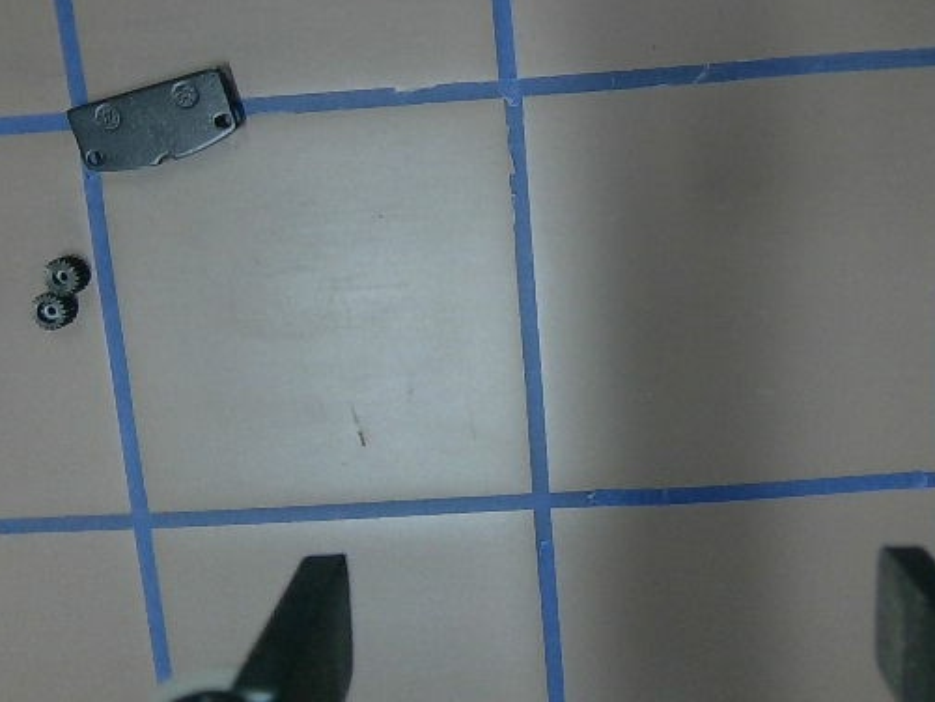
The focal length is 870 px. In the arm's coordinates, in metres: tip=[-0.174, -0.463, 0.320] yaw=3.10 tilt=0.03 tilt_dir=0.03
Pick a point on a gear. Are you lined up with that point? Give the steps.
Gear: at (56, 310)
Where the gripper would land: (584, 291)
Error right in the picture ≈ -0.300 m
Error up in the picture ≈ -0.005 m
Picture right, in the arm's axes = (cos(yaw), sin(yaw)) = (cos(3.10), sin(3.10)) = (-0.999, 0.042)
Picture up, in the arm's axes = (-sin(yaw), cos(yaw)) = (-0.042, -0.999)
Move = error right × picture right + error up × picture up = -0.300 × (-0.999, 0.042) + (-0.005) × (-0.042, -0.999) = (0.300, -0.008) m
Goal = tip + move = (-0.174, -0.463) + (0.300, -0.008) = (0.126, -0.471) m
Distance to move = √(0.300² + (-0.008)²) = 0.300 m
Lined up (within 0.02 m)? 0.300 ≥ 0.02, so no
